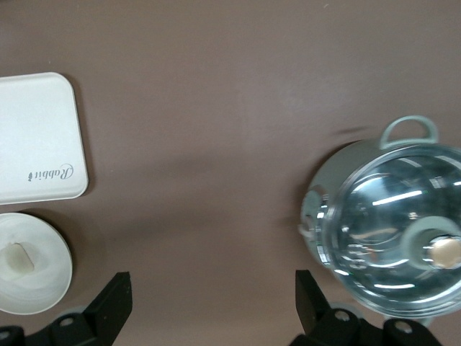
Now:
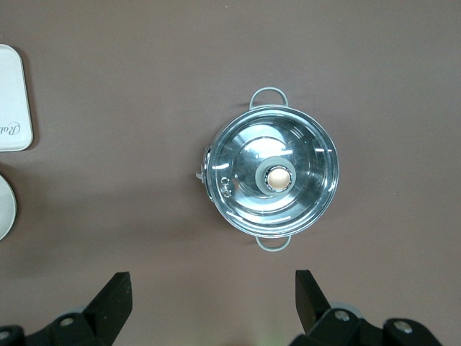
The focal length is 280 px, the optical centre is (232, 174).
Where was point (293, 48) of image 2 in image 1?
[415, 55]
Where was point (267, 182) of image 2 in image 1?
[427, 256]
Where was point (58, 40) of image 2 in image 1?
[115, 61]
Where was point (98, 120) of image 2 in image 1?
[165, 157]
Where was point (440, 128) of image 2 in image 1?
out of view
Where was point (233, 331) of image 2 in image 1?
out of view
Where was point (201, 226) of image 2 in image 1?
[292, 282]
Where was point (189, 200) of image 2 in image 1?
[278, 251]
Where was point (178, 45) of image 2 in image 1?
[265, 59]
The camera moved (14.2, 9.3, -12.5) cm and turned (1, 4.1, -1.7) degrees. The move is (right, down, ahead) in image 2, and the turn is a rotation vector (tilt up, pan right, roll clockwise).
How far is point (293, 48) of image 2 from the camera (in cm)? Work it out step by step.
In image 1: (415, 55)
Lens distortion: small
With the camera's turn undone = (415, 55) rotated by (-1, -4.1, 1.7) degrees = (390, 71)
Shift in x = 390 - 293 = 97 px
Pixels from centre = 390 - 232 = 158 px
Depth = (focal length * move right - pixels from centre * move ahead) / shift = (280 * 14.2 - 158 * (-12.5)) / 97 = (3976 - (-1975)) / 97 = 5951 / 97 = 61.4 cm
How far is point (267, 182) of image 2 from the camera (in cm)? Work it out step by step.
In image 1: (427, 256)
Lens distortion: small
With the camera's turn undone = (427, 256) rotated by (-1, -4.1, 1.7) degrees = (397, 263)
Shift in x = 397 - 267 = 130 px
Pixels from centre = 397 - 232 = 165 px
Depth = (focal length * move right - pixels from centre * move ahead) / shift = (280 * 14.2 - 165 * (-12.5)) / 130 = (3976 - (-2062.5)) / 130 = 6038.5 / 130 = 46.5 cm
